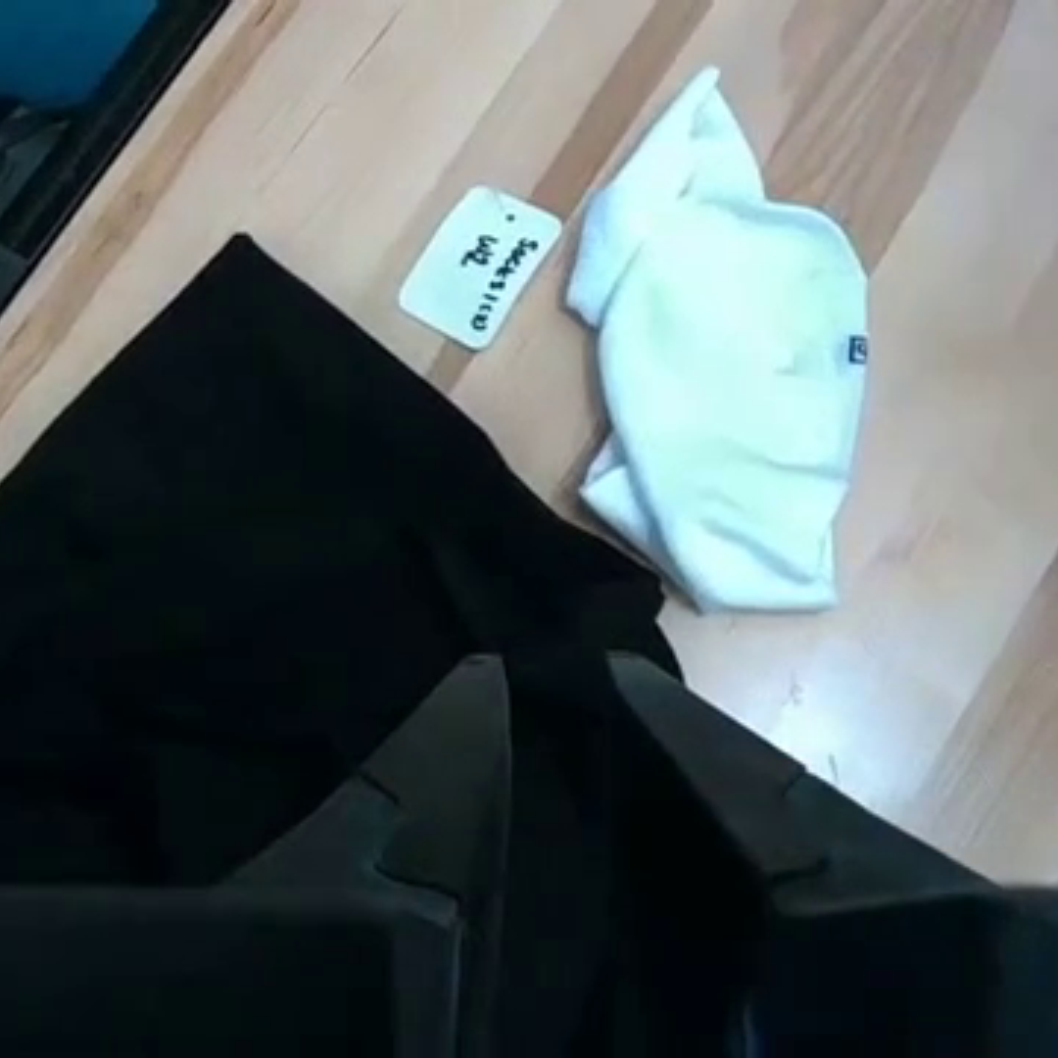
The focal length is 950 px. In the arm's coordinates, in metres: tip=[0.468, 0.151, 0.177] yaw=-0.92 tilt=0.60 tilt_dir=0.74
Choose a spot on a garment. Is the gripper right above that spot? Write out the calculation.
Garment: at (718, 274)
Where the gripper would land: (522, 735)
Error right in the picture: about 0.059 m
Error up in the picture: about 0.132 m
Picture right, in the arm's axes = (cos(yaw), sin(yaw)) = (cos(-0.92), sin(-0.92)) = (0.606, -0.796)
Picture up, in the arm's axes = (-sin(yaw), cos(yaw)) = (0.796, 0.606)
Move = error right * picture right + error up * picture up = 0.059 * (0.606, -0.796) + 0.132 * (0.796, 0.606) = (0.141, 0.033) m
New position = tip + move = (0.468, 0.151) + (0.141, 0.033) = (0.609, 0.184) m
Distance to move = sqrt(0.141^2 + 0.033^2) = 0.145 m
Lined up (within 0.02 m)? 0.145 >= 0.02, so no
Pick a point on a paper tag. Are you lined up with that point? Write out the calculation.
Paper tag: at (495, 236)
Where the gripper would land: (522, 735)
Error right in the picture: about -0.006 m
Error up in the picture: about 0.153 m
Picture right, in the arm's axes = (cos(yaw), sin(yaw)) = (cos(-0.92), sin(-0.92)) = (0.606, -0.796)
Picture up, in the arm's axes = (-sin(yaw), cos(yaw)) = (0.796, 0.606)
Move = error right * picture right + error up * picture up = -0.006 * (0.606, -0.796) + 0.153 * (0.796, 0.606) = (0.118, 0.097) m
New position = tip + move = (0.468, 0.151) + (0.118, 0.097) = (0.586, 0.248) m
Distance to move = sqrt(0.118^2 + 0.097^2) = 0.153 m
Lined up (within 0.02 m)? 0.153 >= 0.02, so no
